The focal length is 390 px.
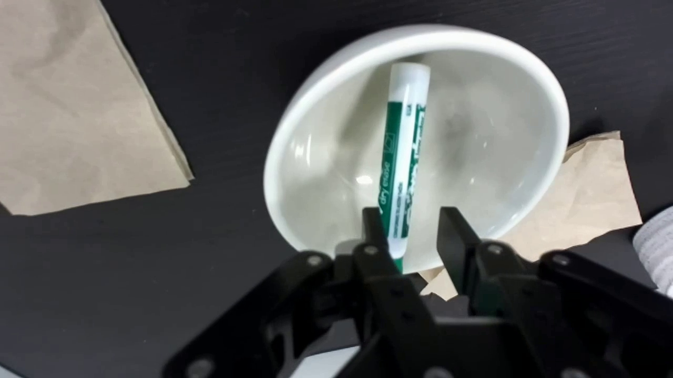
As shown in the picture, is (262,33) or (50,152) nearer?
(262,33)

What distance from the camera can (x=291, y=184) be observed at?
16.7cm

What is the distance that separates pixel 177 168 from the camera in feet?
0.696

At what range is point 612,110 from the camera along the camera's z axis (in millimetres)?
231

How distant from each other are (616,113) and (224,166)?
0.770ft

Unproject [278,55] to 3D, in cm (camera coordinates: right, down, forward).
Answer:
(-2.8, -6.3, 18.0)

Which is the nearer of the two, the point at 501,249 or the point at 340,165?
the point at 501,249

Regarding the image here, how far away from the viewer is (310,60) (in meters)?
0.183

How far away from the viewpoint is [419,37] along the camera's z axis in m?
0.117

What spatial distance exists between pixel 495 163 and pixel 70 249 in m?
0.257

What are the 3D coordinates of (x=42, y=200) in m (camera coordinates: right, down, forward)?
(-0.165, 0.006, 0.215)

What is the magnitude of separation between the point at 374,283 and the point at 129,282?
238 millimetres

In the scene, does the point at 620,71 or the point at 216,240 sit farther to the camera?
the point at 216,240

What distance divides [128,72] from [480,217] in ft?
0.596

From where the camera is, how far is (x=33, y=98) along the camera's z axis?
176 millimetres

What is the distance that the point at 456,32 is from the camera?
11.6 cm

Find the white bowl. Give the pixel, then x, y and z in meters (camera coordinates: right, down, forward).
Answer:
(446, 37), at (0.032, -0.046, 0.116)

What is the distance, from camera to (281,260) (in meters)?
0.282

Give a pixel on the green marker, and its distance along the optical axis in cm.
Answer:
(403, 172), 17.0 cm
